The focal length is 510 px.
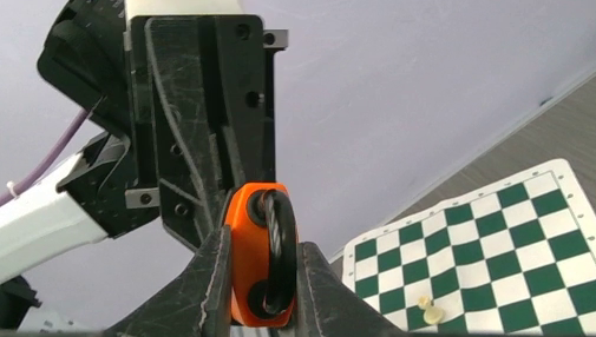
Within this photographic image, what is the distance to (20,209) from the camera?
0.381 meters

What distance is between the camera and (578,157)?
0.679m

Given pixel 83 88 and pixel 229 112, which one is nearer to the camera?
pixel 229 112

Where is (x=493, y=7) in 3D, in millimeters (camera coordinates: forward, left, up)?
(780, -291, 240)

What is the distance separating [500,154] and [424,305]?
0.890 ft

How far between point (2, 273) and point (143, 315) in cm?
39.3

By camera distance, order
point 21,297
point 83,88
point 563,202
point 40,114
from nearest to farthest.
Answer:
point 83,88
point 21,297
point 563,202
point 40,114

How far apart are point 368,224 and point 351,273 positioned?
0.142 meters

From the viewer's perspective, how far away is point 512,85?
33.13 inches

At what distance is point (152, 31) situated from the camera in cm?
22.2

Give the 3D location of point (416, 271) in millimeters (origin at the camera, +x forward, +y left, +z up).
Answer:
(691, -159, -140)

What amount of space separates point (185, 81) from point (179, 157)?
38mm

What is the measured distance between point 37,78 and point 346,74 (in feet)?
1.405

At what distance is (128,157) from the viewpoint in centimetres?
34.9

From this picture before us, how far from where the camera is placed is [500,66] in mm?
822

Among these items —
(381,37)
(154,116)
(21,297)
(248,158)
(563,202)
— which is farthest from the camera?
(381,37)

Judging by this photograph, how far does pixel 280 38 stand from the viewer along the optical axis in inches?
10.38

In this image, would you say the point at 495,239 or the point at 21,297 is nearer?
the point at 21,297

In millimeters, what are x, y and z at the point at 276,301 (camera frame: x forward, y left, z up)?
(134, 6, -35)

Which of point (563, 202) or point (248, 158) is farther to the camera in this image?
point (563, 202)

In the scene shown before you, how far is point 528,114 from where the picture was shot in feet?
2.837

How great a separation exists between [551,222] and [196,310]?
2.065ft

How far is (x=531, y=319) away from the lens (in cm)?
54.8
